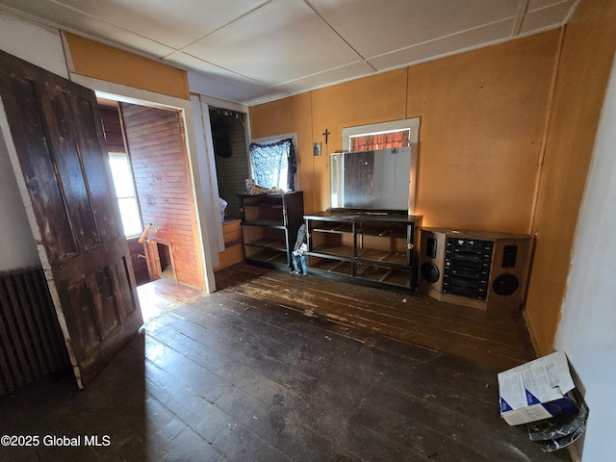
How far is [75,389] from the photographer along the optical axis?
5.65 feet

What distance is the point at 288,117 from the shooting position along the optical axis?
375 centimetres

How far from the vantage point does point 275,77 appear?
3.00 metres

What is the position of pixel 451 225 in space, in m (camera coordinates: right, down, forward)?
(1.66, -0.06, 2.84)

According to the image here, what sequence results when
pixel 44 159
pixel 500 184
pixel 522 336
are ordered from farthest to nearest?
pixel 500 184, pixel 522 336, pixel 44 159

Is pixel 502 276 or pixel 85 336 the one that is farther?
pixel 502 276

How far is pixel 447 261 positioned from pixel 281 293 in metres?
1.90

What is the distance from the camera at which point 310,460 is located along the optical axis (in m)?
1.22

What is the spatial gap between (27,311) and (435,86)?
13.5ft

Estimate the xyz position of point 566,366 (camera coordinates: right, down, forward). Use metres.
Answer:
(1.33, 0.70, 1.27)

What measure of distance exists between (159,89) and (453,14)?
2712mm

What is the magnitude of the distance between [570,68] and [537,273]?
5.27 ft

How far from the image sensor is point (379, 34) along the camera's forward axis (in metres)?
2.12

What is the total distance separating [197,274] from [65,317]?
5.17ft

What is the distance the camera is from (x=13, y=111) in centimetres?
141

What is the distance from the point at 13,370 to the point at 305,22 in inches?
129

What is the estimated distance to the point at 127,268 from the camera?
7.64 feet

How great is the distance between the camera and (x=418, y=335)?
2.13m

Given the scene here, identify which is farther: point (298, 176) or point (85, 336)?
point (298, 176)

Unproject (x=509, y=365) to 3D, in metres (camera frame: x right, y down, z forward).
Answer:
(1.44, 0.96, 1.76)

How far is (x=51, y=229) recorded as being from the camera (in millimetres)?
1568

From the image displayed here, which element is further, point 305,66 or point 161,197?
point 161,197

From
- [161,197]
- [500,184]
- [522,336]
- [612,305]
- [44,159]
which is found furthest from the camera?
[161,197]
